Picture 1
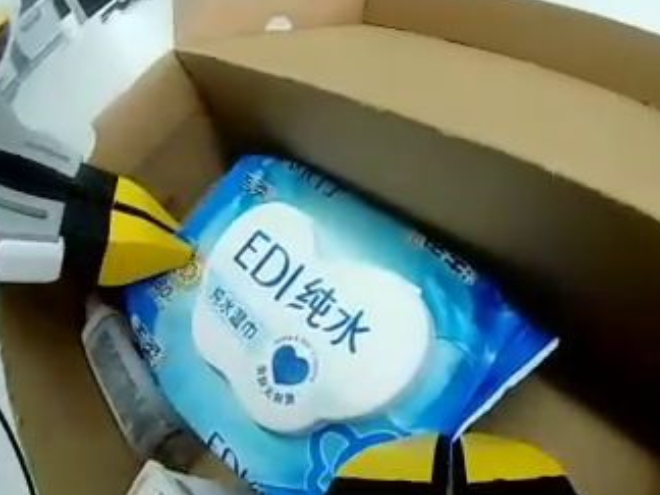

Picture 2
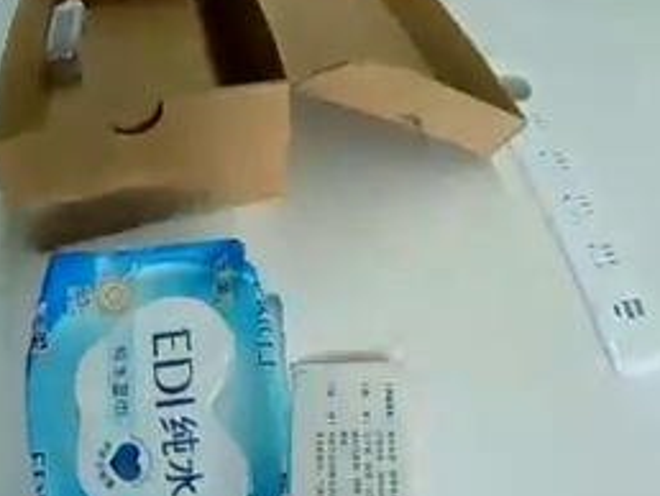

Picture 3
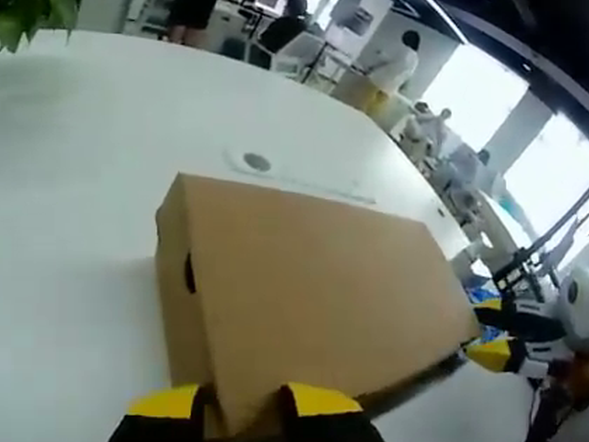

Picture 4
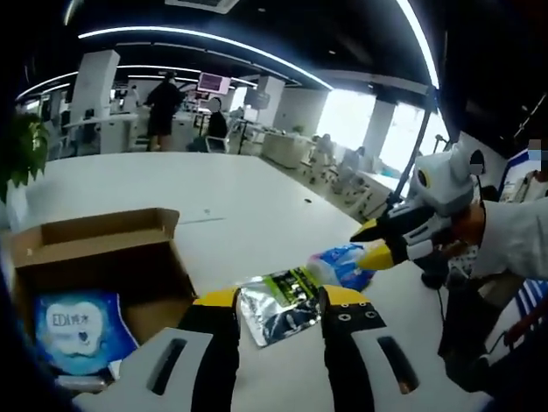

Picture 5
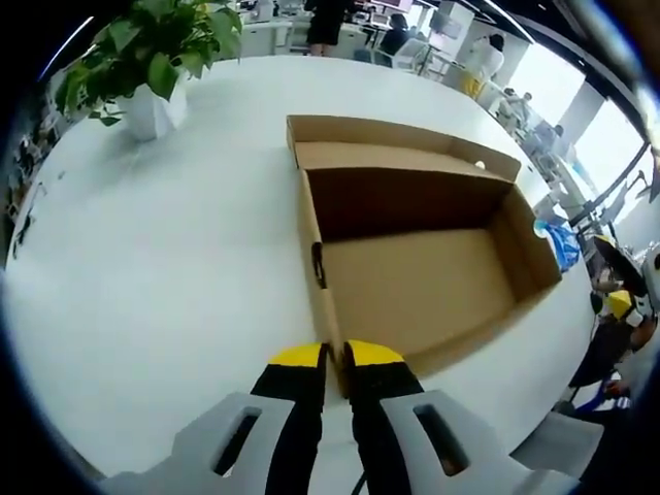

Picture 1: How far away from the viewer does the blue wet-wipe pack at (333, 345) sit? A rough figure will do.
0.14 m.

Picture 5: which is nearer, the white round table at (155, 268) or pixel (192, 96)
The white round table at (155, 268).

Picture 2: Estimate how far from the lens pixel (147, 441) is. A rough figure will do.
0.20 m.

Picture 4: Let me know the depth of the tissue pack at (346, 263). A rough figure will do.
0.31 m.

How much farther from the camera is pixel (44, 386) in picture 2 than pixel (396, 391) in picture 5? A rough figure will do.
0.15 m.

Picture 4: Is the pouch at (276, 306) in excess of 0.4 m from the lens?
No.

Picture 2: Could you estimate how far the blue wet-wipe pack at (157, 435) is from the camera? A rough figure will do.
0.20 m.

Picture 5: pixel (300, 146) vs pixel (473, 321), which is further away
Pixel (300, 146).

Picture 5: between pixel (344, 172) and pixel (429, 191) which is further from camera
Pixel (429, 191).

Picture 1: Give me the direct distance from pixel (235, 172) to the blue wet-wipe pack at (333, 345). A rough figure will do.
0.11 m.

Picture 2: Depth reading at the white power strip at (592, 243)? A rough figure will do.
0.34 m.

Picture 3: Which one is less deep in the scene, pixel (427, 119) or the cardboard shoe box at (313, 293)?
The cardboard shoe box at (313, 293).

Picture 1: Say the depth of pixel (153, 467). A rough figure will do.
0.11 m.

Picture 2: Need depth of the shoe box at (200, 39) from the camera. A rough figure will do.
0.41 m.

